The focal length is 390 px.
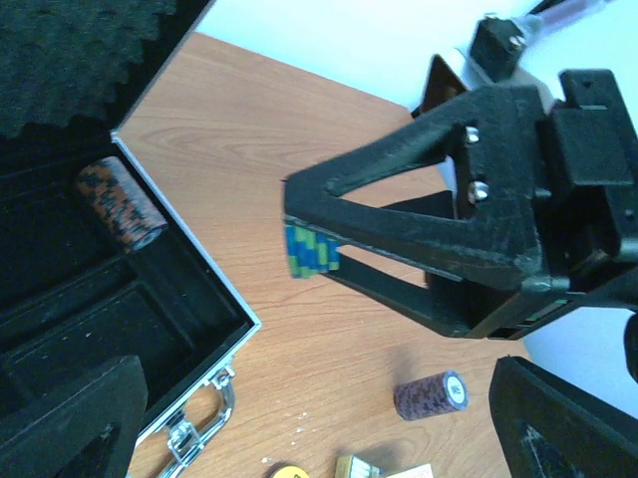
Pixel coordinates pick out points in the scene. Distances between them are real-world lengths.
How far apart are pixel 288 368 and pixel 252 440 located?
7.2 cm

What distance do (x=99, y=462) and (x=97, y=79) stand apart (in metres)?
0.260

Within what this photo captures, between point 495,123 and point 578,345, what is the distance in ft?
2.394

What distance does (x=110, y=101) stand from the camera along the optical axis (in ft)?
0.959

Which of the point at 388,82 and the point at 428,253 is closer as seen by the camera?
the point at 428,253

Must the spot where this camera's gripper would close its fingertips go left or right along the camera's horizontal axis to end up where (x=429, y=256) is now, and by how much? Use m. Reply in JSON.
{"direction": "right", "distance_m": 0.033}

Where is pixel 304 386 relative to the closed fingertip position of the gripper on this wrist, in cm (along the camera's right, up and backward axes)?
(-1.1, -10.5, -27.6)

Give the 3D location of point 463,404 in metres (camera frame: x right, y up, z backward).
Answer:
(0.149, -0.165, -0.390)

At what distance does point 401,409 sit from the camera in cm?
42.4

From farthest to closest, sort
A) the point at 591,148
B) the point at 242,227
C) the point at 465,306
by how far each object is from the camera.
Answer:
1. the point at 242,227
2. the point at 465,306
3. the point at 591,148

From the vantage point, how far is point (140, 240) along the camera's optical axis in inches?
11.77

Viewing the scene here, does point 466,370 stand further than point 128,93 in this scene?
Yes

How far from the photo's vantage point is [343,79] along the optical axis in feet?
2.334

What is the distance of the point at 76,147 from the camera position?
292 millimetres

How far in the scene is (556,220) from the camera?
116mm

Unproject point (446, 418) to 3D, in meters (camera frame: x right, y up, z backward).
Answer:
(0.160, -0.218, -0.474)

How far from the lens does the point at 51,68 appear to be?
22.2cm

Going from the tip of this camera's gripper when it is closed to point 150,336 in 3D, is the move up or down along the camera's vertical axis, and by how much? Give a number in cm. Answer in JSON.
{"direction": "down", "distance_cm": 3.8}

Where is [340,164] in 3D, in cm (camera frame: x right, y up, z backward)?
(0.9, 2.6, -13.5)

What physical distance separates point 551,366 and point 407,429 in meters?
0.442

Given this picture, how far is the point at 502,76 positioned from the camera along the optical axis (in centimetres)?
16.4

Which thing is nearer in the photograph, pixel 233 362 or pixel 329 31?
pixel 233 362

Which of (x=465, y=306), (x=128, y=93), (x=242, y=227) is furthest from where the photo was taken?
(x=242, y=227)

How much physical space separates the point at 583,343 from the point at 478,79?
0.693 m

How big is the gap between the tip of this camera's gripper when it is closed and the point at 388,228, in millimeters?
51

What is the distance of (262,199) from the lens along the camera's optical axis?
0.451 m

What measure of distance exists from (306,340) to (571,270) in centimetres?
31.2
